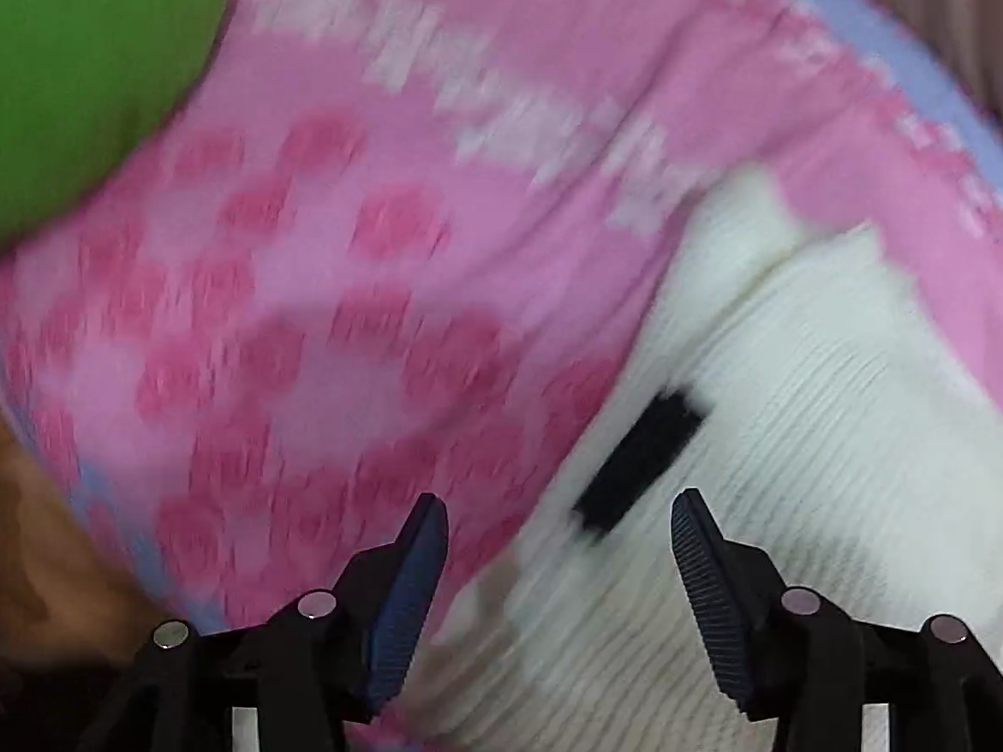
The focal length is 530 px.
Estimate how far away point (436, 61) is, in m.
0.244
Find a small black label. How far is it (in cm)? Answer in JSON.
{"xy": [636, 463], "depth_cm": 16.3}
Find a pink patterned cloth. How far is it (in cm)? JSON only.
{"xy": [388, 236], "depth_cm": 19.0}
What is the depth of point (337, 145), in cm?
19.3
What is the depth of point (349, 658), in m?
0.066
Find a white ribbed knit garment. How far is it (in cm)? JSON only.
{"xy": [816, 408], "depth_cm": 18.3}
